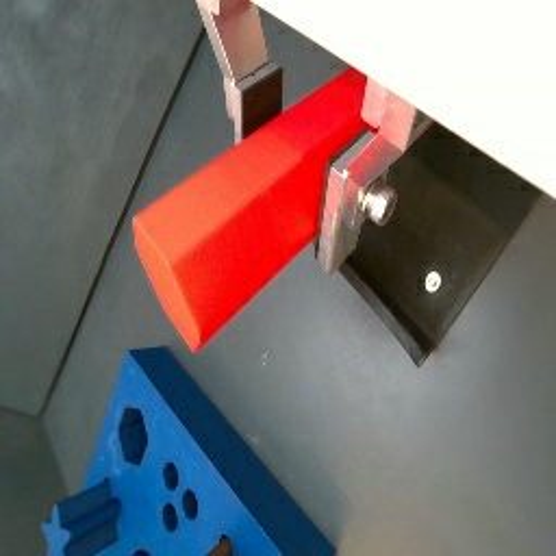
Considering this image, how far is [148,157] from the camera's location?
40.6 centimetres

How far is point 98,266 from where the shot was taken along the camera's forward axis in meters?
0.431

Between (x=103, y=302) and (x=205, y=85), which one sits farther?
(x=103, y=302)

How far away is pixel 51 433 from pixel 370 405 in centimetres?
45.5

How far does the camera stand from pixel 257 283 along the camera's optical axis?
0.400 ft

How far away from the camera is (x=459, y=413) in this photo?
0.766 ft

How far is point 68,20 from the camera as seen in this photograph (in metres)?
0.339

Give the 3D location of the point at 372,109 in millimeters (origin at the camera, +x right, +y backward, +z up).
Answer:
(34, -113, 43)

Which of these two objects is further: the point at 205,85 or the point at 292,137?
the point at 205,85

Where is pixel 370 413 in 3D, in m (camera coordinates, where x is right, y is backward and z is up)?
(0.077, -0.264, -0.078)

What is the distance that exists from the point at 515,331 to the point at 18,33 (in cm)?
47.7

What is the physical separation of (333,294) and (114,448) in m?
0.244

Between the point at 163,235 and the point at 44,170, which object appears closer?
the point at 163,235

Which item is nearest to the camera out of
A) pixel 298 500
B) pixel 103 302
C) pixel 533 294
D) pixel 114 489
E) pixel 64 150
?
pixel 533 294

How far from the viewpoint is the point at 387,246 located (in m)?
0.256

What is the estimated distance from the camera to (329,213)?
0.124m

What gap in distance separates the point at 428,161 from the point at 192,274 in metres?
0.207

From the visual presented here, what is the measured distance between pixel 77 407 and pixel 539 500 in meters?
0.492

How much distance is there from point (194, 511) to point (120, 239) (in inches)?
10.20

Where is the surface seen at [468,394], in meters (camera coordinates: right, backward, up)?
(0.135, -0.232, -0.059)

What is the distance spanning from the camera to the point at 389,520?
0.253m

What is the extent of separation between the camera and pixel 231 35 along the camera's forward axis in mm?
125

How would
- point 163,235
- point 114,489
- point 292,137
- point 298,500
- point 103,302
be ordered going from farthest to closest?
1. point 103,302
2. point 114,489
3. point 298,500
4. point 292,137
5. point 163,235
